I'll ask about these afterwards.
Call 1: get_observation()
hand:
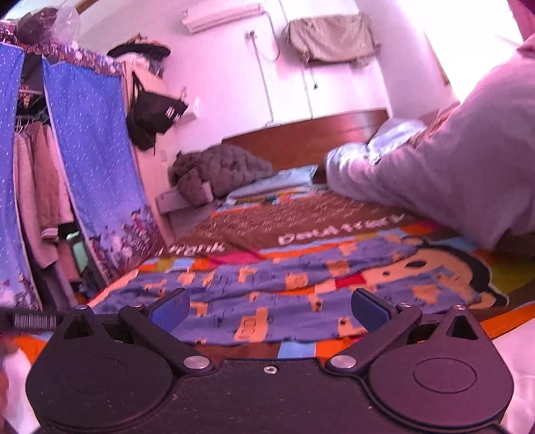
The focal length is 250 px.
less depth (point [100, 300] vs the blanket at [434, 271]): blanket at [434, 271]
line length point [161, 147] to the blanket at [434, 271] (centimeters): 204.2
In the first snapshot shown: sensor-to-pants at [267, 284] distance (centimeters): 45.6
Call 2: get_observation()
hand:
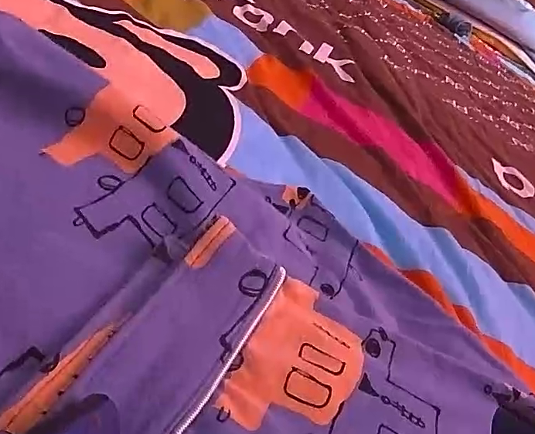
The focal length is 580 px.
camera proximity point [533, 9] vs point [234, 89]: point [234, 89]
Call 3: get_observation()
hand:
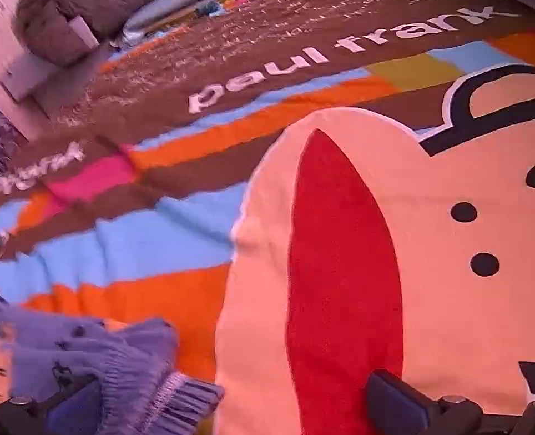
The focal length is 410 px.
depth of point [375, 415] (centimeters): 12.2
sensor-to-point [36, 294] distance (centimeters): 30.0
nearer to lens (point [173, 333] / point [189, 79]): point [173, 333]
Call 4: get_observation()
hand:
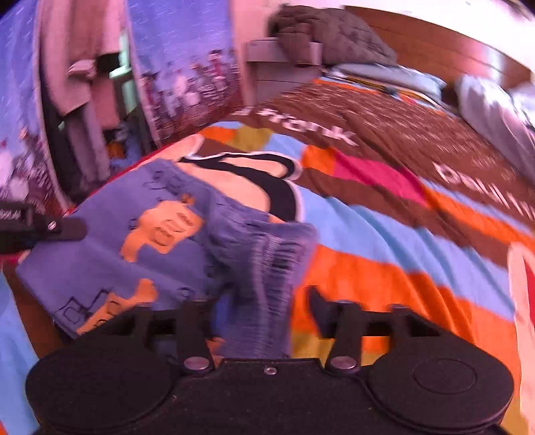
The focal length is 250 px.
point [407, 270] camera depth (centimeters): 21.2
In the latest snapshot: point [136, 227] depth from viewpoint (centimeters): 17.7
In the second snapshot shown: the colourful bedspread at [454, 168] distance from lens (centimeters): 47.7
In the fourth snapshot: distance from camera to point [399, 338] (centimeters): 6.5
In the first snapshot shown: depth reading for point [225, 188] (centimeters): 167.7
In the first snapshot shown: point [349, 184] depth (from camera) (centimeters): 112.2
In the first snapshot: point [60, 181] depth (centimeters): 76.4
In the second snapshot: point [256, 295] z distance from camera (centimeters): 21.4
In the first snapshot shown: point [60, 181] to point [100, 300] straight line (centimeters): 68.6
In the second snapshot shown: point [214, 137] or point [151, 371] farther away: point [214, 137]
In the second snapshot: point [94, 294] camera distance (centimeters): 18.6
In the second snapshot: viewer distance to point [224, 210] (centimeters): 25.4
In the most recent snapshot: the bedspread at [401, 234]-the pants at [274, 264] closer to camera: pants
